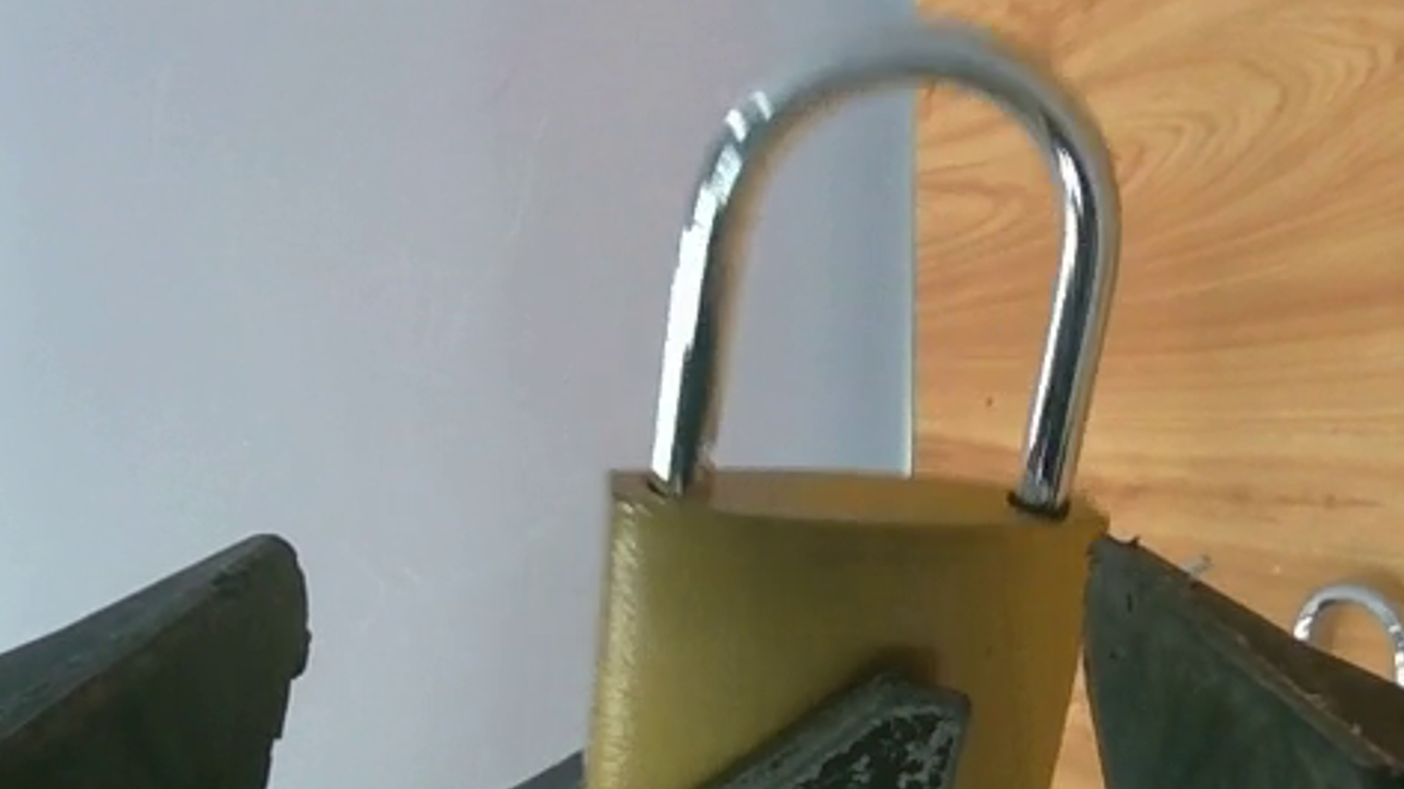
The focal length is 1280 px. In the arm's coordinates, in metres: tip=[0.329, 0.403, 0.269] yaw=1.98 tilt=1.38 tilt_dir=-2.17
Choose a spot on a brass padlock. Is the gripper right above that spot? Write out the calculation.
Brass padlock: at (791, 576)
Going straight down, the gripper lands at: (906, 565)
Error right in the image: about -0.005 m
Error up in the image: about -0.002 m
Image right, in the arm's axes = (cos(yaw), sin(yaw)) = (cos(1.98), sin(1.98)) = (-0.398, 0.917)
Image up, in the arm's axes = (-sin(yaw), cos(yaw)) = (-0.917, -0.398)
Move = error right * image right + error up * image up = -0.005 * (-0.398, 0.917) + (-0.002) * (-0.917, -0.398) = (0.004, -0.004) m
New position = tip + move = (0.329, 0.403) + (0.004, -0.004) = (0.333, 0.399) m
Distance to move = sqrt(0.004^2 + (-0.004)^2) = 0.006 m
Lined up (within 0.02 m)? 0.006 < 0.02, so yes
